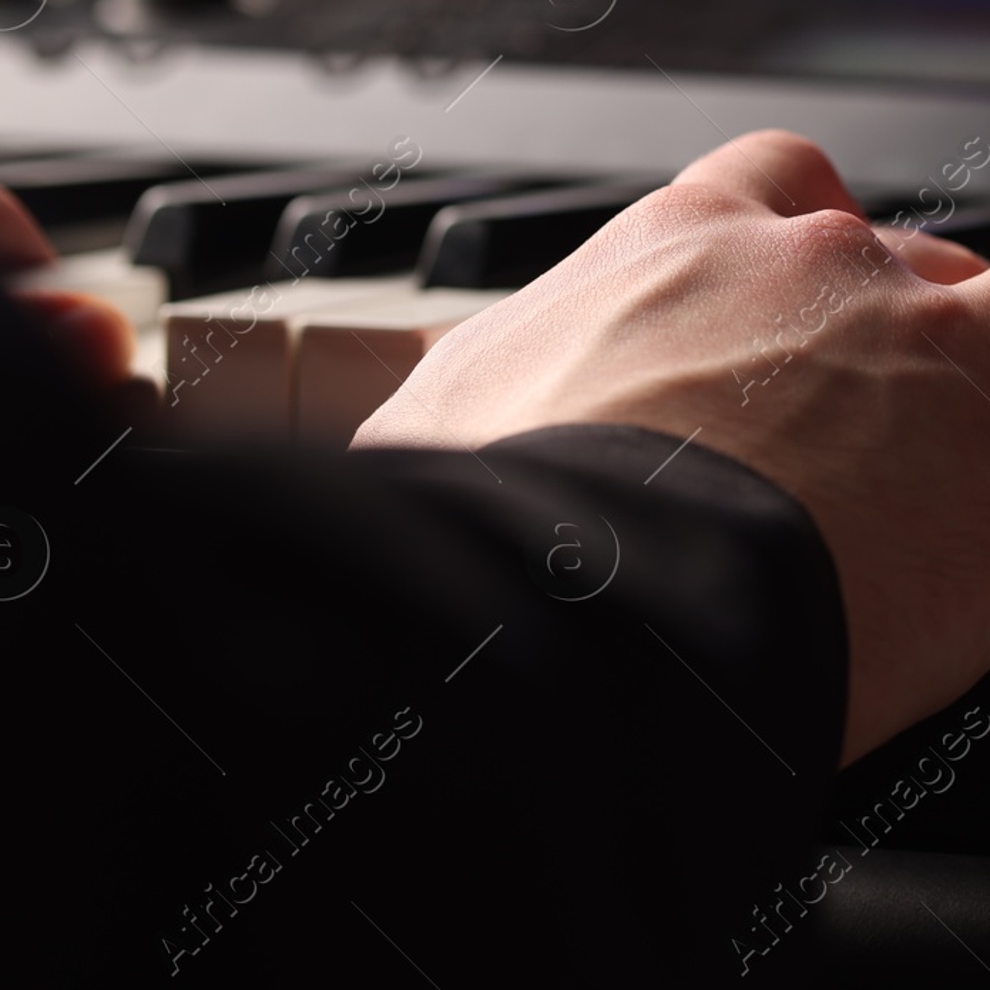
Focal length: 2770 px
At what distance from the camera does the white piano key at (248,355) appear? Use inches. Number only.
16.3

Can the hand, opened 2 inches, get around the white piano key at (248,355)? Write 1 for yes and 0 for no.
1

